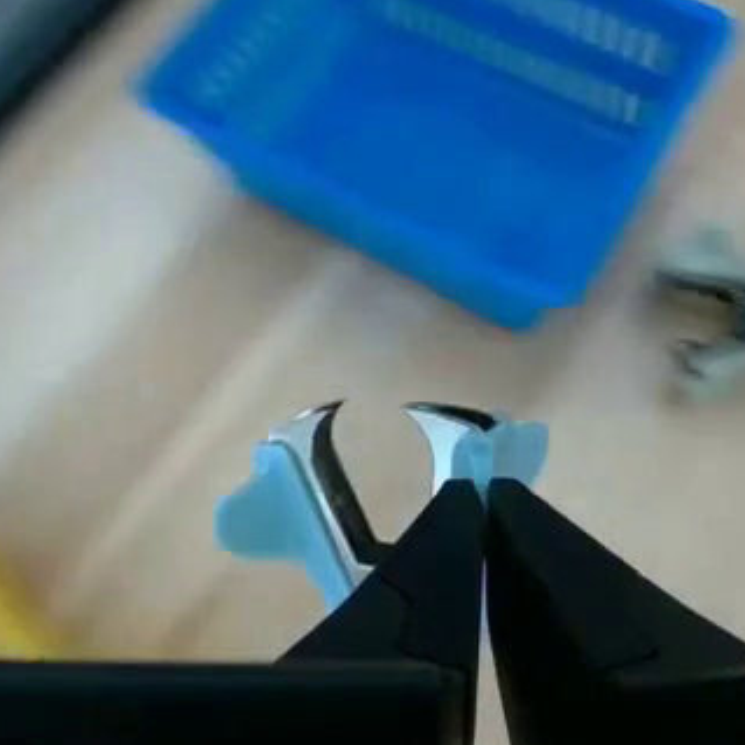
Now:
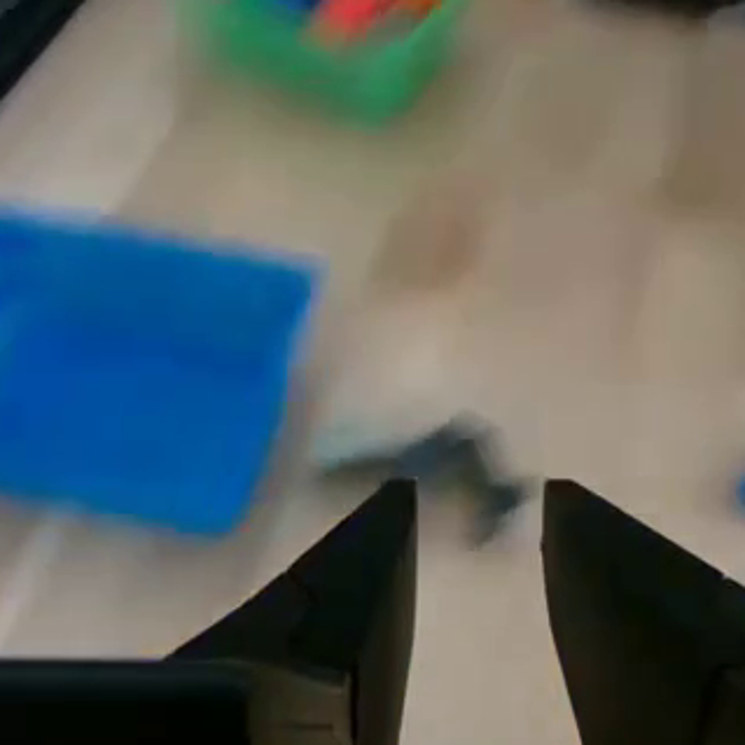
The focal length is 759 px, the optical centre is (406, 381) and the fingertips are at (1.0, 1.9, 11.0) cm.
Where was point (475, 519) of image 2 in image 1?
out of view
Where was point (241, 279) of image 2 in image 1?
[632, 18]
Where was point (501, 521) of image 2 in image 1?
out of view
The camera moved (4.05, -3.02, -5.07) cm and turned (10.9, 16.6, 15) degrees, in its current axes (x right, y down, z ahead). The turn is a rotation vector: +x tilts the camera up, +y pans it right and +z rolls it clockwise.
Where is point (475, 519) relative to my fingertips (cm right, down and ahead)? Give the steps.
In image 1: out of view, so can't triangulate
Estimated depth ≈ 31.6 cm
Right of the camera = (x − centre x) × depth ÷ focal length = (475 − 406) × 31.6 ÷ 759 = 2.9 cm
Down from the camera = (y − centre y) × depth ÷ focal length = (519 − 381) × 31.6 ÷ 759 = 5.7 cm
Offset = (right, down, depth) − fingertips = (2.9, 5.7, 31.6) − (1.0, 1.9, 11.0) = (1.9, 3.8, 20.6) cm
Is that point where the fingertips would close? no
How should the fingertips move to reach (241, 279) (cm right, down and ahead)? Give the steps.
In image 1: (632, 18)
Lens distortion: small
With the camera's turn undone = (632, 18) rotated by (-10.9, -16.6, -15) degrees = (327, 175)
Disparity in y = 175 − 279 = -104 px
Pixels from centre = 175 − 381 = -206 px
Depth = (focal length × move down − pixels from centre × move ahead) ÷ disparity = (759 × (-3.02) − (-206) × (-5.07)) ÷ (-104) = (-2292.18 − 1044.42) ÷ (-104) = -3336.6 ÷ (-104) = 32.1 cm
Right of the camera = (x − centre x) × depth ÷ focal length = (241 − 406) × 32.1 ÷ 759 = -7.0 cm
Down from the camera = (y − centre y) × depth ÷ focal length = (279 − 381) × 32.1 ÷ 759 = -4.3 cm
Offset = (right, down, depth) − fingertips = (-7.0, -4.3, 32.1) − (1.0, 1.9, 11.0) = (-8.0, -6.2, 21.1) cm
Is that point where the fingertips would close? no
